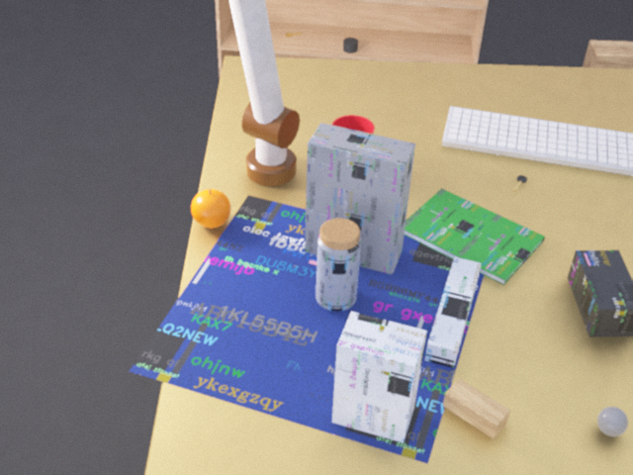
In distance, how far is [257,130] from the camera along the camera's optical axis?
1493 millimetres

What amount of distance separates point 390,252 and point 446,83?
2.049ft

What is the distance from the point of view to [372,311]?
132.5 cm

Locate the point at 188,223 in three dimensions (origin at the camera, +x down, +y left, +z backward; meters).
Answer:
(-0.046, 0.411, -2.745)

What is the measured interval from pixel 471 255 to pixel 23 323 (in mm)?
1477

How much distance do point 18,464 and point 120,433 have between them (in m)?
0.246

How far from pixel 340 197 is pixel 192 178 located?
1.671 meters

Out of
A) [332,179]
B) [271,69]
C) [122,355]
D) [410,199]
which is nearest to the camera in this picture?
[332,179]

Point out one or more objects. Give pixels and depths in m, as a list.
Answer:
- box [453,313]: 1.274 m
- book [473,235]: 1.453 m
- keyboard [539,141]: 1.663 m

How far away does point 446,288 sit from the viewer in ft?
4.308

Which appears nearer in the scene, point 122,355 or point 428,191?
point 428,191

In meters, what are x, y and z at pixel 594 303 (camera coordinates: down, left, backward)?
(0.098, -0.415, -1.273)

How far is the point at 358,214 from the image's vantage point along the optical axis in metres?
1.332

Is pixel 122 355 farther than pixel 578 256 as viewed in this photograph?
Yes

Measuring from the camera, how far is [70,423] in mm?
2150

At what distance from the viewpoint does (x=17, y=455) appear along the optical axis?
2073 millimetres

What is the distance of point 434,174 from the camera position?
1597 millimetres

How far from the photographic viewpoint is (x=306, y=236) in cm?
139.9
